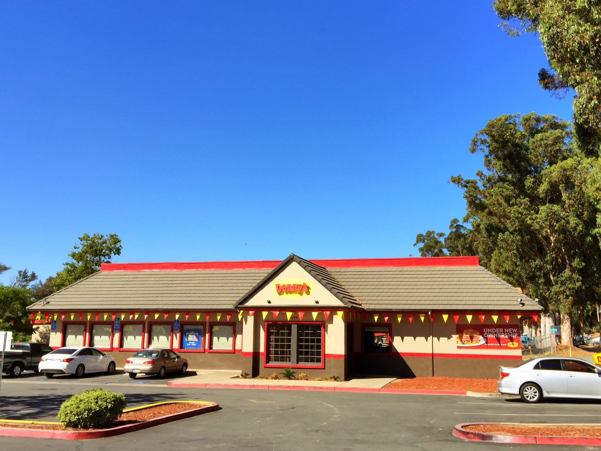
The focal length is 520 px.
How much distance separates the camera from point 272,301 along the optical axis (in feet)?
85.1

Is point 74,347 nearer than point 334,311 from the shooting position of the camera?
No

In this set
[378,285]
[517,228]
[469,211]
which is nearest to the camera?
[378,285]

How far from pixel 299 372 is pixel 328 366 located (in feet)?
4.99

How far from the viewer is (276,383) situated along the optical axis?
76.2 feet

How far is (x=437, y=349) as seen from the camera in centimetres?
2636

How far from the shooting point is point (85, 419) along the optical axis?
455 inches

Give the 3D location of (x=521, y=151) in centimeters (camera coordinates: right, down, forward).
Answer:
(2022, -675, 4684)

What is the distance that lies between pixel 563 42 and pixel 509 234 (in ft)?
94.7

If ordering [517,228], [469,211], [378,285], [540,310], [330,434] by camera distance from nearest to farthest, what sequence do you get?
[330,434]
[540,310]
[378,285]
[517,228]
[469,211]

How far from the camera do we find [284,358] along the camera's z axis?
26125 millimetres

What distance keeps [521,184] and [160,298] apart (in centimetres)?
3408

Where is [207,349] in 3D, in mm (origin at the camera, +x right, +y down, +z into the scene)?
(-5293, 7076, 29919)

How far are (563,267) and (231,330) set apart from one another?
31.1 m

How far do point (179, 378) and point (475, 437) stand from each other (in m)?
17.8

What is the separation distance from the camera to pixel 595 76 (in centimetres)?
1872

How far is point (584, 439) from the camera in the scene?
10.6m

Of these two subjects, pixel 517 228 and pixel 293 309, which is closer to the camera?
pixel 293 309

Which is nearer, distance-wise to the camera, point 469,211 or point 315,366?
point 315,366

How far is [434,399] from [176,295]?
17.2 m

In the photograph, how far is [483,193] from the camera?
47920mm

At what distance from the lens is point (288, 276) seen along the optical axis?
26.1 metres

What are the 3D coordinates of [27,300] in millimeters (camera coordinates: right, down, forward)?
(-27722, 7652, 53563)
